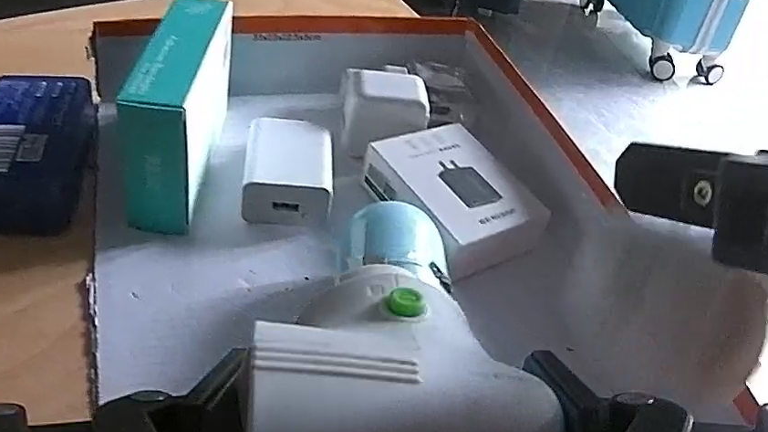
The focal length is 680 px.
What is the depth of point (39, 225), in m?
0.272
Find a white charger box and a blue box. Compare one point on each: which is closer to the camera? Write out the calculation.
White charger box: at (490, 217), depth ≈ 29.6 cm
Blue box: at (14, 176), depth ≈ 25.8 cm
Depths: 25.8 < 29.6
Closer to the camera: blue box
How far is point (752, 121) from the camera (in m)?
1.331
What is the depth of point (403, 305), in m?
0.119
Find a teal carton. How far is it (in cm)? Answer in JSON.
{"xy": [176, 89], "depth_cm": 25.3}
